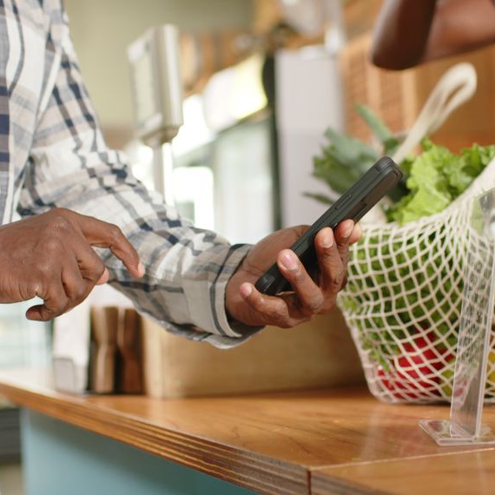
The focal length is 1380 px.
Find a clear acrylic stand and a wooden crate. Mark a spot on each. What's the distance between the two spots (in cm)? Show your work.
Clear acrylic stand: pixel (474, 328), depth ~ 112.9 cm
Wooden crate: pixel (252, 361), depth ~ 162.7 cm
Difference across the image ~ 20.3 cm
Depth difference = 162.7 - 112.9 = 49.8 cm
Total distance = sqrt(difference across the image**2 + depth difference**2) = sqrt(20.3**2 + 49.8**2) = 53.8 cm
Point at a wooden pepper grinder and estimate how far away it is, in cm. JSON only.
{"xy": [103, 349], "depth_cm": 170.5}
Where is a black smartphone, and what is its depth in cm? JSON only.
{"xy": [335, 216], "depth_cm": 115.8}
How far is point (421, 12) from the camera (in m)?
1.692
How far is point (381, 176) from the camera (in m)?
1.130
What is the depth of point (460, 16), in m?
1.760
